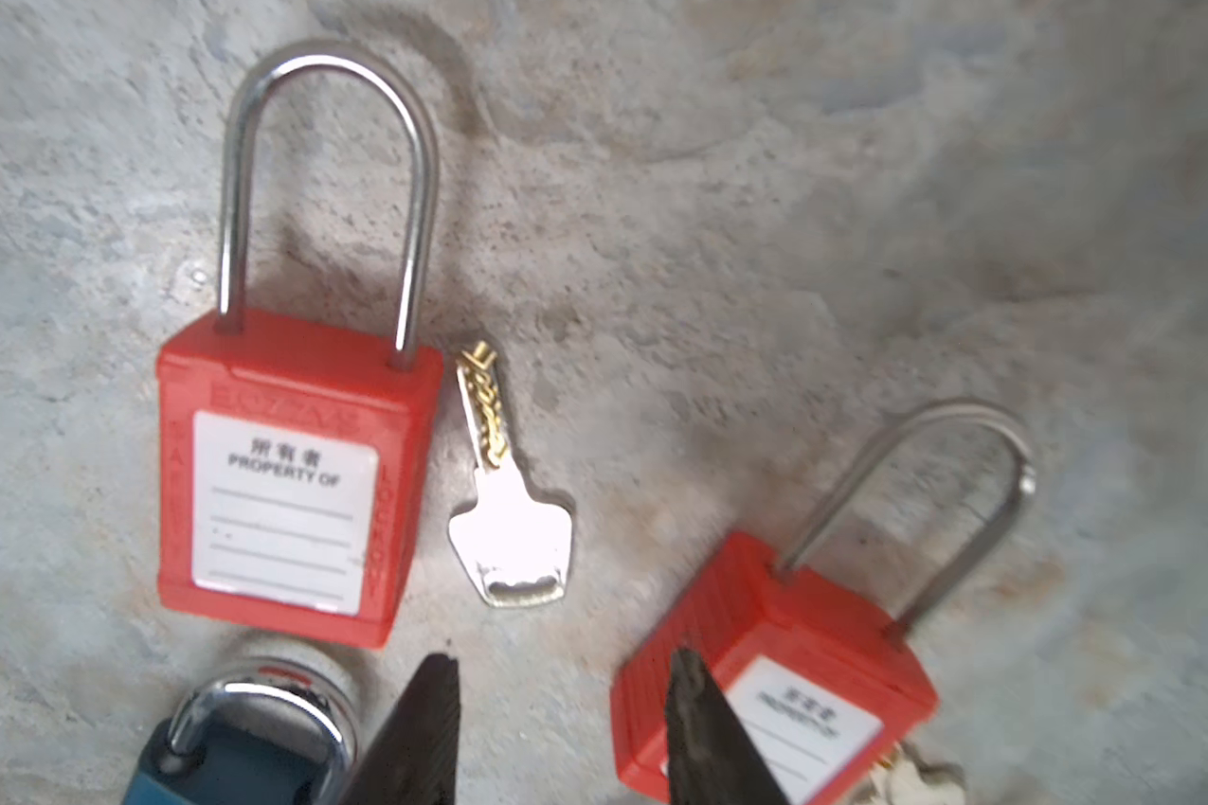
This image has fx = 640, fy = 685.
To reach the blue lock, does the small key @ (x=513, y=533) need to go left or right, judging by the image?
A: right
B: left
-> B
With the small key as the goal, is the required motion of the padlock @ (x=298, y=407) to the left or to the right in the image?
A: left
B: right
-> B
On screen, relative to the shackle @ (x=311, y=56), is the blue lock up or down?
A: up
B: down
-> B
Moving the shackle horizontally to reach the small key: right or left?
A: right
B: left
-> A
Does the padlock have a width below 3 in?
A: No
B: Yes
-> B
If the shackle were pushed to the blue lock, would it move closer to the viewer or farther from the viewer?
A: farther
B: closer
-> A
